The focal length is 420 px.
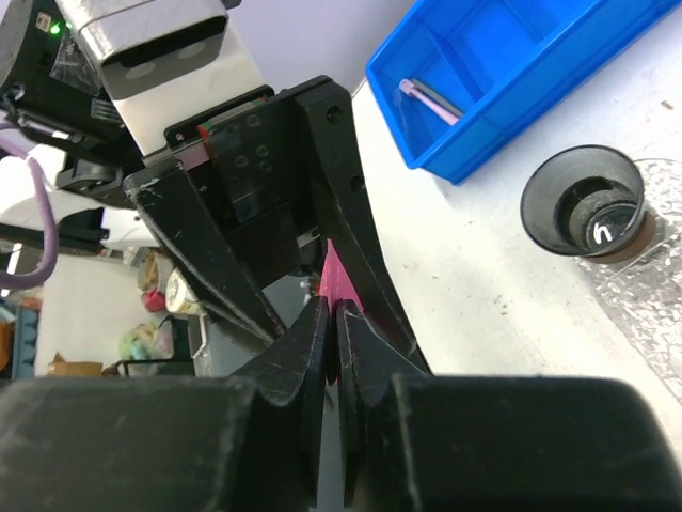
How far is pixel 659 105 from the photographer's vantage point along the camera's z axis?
36.9 cm

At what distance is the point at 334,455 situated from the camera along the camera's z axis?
596 millimetres

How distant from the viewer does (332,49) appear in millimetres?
710

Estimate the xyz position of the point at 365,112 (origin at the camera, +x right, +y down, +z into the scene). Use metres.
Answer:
(0.040, -0.233, 0.683)

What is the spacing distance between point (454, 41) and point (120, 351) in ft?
7.945

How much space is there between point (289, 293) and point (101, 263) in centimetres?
253.5

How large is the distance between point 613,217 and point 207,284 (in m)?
0.340

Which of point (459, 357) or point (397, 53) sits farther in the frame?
point (397, 53)

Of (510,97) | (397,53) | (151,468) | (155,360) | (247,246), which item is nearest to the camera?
(151,468)

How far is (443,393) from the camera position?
33 mm

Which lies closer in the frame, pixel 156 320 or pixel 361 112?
pixel 361 112

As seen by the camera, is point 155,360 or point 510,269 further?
point 155,360

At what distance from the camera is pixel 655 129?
36.8cm

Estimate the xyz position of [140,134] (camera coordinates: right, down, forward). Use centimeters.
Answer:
(-7.7, -4.7, 16.0)

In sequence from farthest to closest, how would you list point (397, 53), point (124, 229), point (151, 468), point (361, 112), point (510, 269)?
point (361, 112)
point (397, 53)
point (124, 229)
point (510, 269)
point (151, 468)

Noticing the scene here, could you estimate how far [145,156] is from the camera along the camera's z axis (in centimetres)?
16.4

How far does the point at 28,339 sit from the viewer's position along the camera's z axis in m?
2.218

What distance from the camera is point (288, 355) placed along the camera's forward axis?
91mm

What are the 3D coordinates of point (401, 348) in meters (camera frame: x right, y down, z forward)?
(0.029, 0.044, 0.198)

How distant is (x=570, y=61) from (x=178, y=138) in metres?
0.391

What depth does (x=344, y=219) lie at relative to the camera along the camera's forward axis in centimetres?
18.5

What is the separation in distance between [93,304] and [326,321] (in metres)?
2.891

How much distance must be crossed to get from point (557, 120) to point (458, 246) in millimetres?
171
